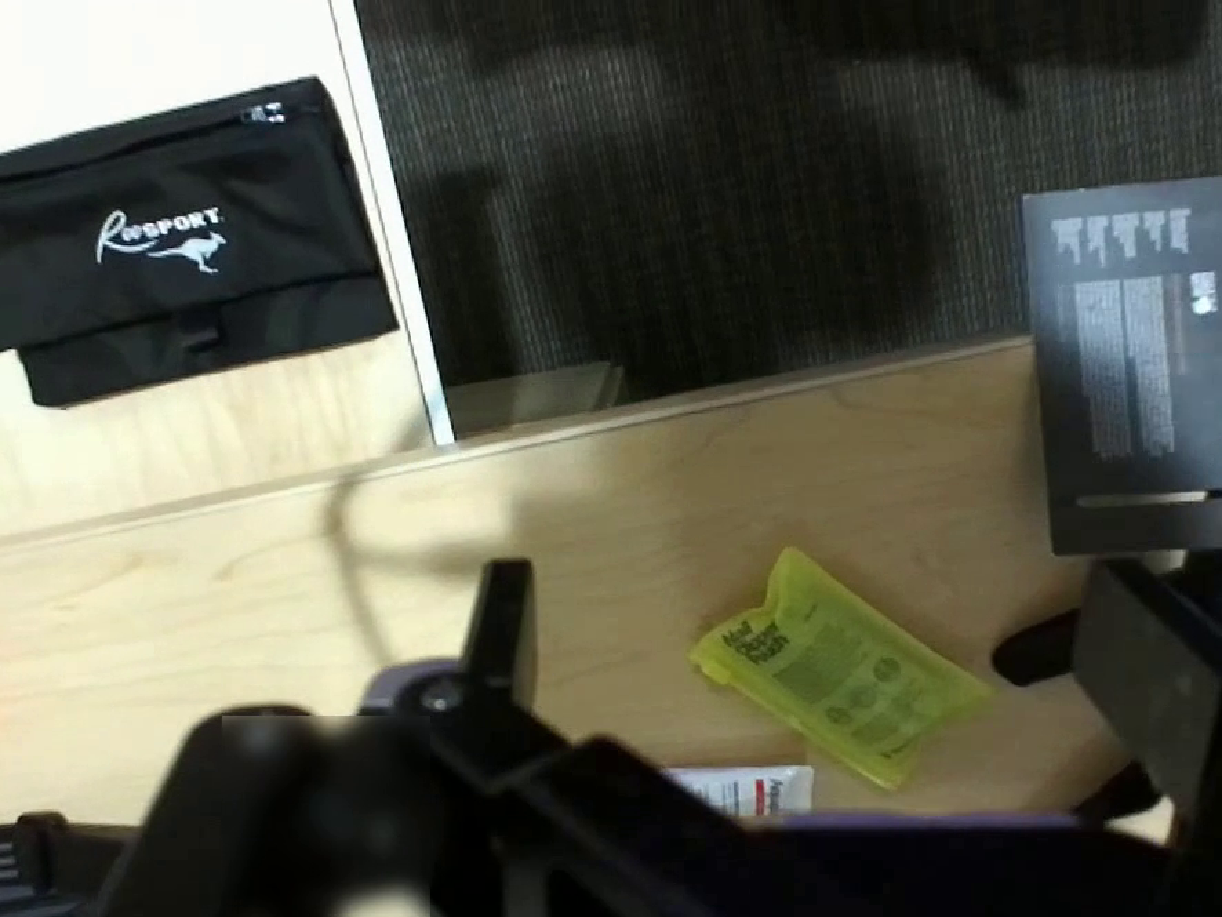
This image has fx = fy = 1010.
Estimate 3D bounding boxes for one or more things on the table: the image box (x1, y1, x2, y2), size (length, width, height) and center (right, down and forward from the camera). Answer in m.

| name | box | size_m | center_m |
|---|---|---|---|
| yellow plastic packet | [691, 549, 990, 787] | [0.094, 0.058, 0.021] | [0.086, 0.080, 0.380] |

